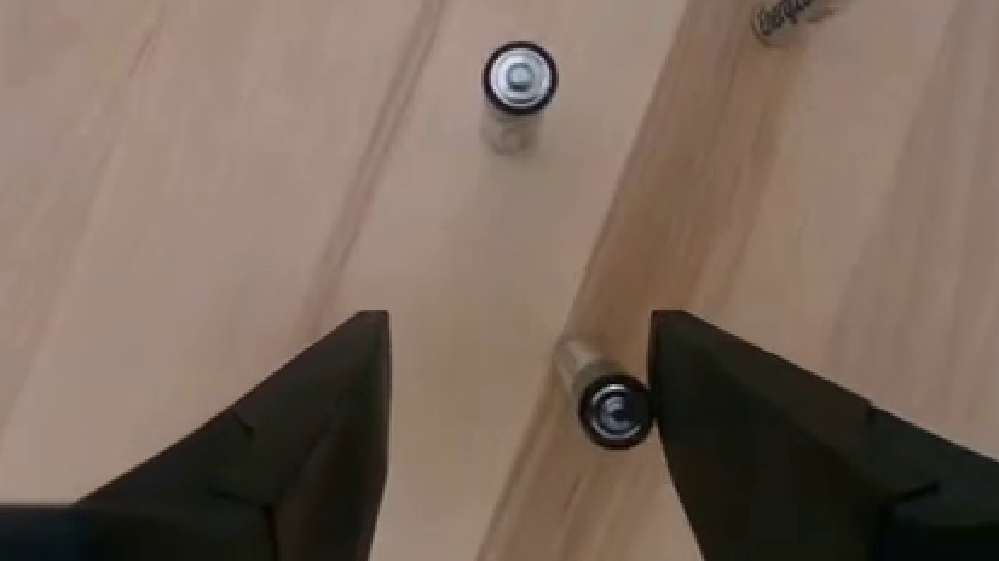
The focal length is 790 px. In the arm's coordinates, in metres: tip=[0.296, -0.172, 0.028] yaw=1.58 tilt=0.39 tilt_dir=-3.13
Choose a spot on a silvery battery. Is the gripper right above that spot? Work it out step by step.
Silvery battery: at (518, 71)
Spot straight below the gripper: (502, 321)
Gap right in the image ~ 0.000 m
Gap up in the image ~ 0.037 m
Image right, in the arm's axes = (cos(yaw), sin(yaw)) = (cos(1.58), sin(1.58)) = (-0.009, 1.000)
Image up, in the arm's axes = (-sin(yaw), cos(yaw)) = (-1.000, -0.009)
Move = gap right * image right + gap up * image up = 0.000 * (-0.009, 1.000) + 0.037 * (-1.000, -0.009) = (-0.037, 0.000) m
New position = tip + move = (0.296, -0.172) + (-0.037, 0.000) = (0.259, -0.172) m
Distance to move = sqrt((-0.037)**2 + 0.000**2) = 0.037 m
Lined up (within 0.02 m)? 0.037 >= 0.02, so no
